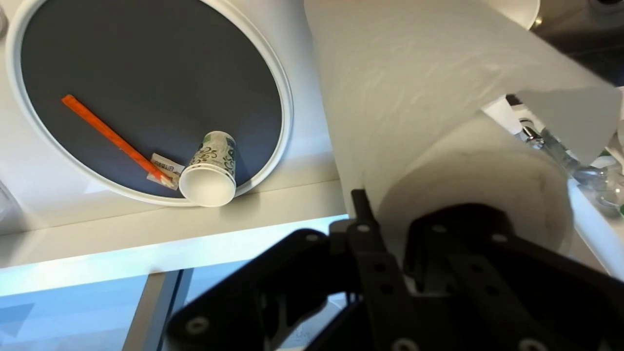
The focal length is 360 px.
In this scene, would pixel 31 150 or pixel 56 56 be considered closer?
pixel 56 56

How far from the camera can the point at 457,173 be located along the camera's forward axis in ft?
0.438

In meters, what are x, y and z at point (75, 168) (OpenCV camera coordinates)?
(-0.458, -0.015, 0.685)

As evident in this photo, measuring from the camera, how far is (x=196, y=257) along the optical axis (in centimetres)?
78.3

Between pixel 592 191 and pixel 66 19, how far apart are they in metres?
0.911

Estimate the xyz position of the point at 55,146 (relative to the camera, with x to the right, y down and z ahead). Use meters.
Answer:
(-0.475, -0.055, 0.655)

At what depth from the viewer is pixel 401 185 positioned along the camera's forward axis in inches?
5.39

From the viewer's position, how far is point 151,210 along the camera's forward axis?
80.6 cm

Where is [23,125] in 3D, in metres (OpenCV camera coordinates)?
(-0.526, -0.092, 0.646)

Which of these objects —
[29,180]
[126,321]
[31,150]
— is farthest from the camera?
[126,321]

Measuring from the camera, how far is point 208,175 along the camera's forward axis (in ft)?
1.881

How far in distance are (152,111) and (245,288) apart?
602 millimetres

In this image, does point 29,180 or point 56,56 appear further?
point 29,180

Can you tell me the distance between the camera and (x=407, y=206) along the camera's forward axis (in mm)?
140

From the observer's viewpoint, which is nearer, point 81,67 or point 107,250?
point 81,67

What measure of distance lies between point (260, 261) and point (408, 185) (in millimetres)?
64

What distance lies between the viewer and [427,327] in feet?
0.261

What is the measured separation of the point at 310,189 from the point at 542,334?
69.9cm

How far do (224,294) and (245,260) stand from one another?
752 mm

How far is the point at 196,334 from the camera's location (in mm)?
80

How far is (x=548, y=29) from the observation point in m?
0.779

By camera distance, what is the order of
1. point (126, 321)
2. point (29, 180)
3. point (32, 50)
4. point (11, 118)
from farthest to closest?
point (126, 321), point (29, 180), point (11, 118), point (32, 50)

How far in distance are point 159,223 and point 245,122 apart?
0.327 m
